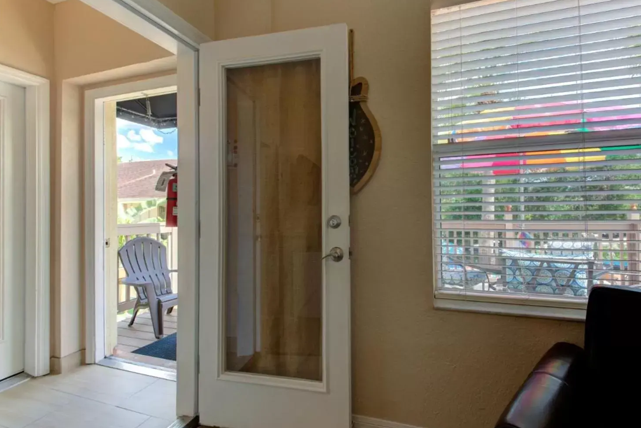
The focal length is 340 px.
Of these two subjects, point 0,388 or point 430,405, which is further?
point 0,388

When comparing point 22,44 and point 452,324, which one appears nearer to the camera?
point 452,324

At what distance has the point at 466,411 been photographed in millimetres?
1573

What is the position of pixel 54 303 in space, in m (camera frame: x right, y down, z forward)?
(-1.89, 0.64, 2.55)

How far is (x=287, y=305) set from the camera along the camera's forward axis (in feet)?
6.08

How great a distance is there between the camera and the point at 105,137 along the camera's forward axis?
2688 mm

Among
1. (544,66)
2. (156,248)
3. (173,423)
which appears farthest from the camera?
(156,248)

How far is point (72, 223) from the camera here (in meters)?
2.59

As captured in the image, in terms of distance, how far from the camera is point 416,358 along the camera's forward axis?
64.9 inches

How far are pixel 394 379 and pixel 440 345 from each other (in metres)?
0.29

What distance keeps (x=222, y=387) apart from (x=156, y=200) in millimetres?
3521

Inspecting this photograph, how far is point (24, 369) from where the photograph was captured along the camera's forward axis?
2.53m

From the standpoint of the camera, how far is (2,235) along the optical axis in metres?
2.42

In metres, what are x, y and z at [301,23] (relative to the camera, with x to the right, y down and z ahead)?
(-0.10, -1.04, 1.83)

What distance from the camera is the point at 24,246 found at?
2501 millimetres

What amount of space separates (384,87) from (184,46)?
1.07 meters

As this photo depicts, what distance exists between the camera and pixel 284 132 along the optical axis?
1835mm

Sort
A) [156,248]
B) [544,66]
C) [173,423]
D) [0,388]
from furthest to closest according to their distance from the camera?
[156,248] → [0,388] → [173,423] → [544,66]

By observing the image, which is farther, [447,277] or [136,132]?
[136,132]

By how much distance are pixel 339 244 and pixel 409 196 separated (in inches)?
16.5

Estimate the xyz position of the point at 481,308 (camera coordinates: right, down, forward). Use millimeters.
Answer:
(750, 438, 1539)

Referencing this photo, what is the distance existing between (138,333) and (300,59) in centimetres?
314

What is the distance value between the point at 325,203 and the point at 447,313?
78 cm
